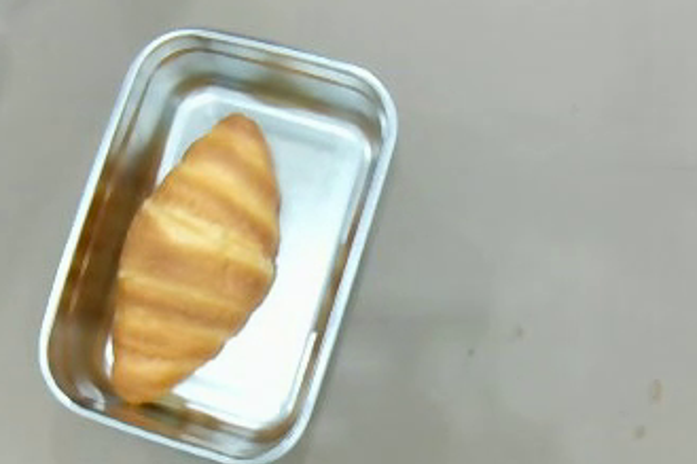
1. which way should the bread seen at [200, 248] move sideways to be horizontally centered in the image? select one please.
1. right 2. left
1. right
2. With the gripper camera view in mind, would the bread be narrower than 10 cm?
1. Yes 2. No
1. Yes
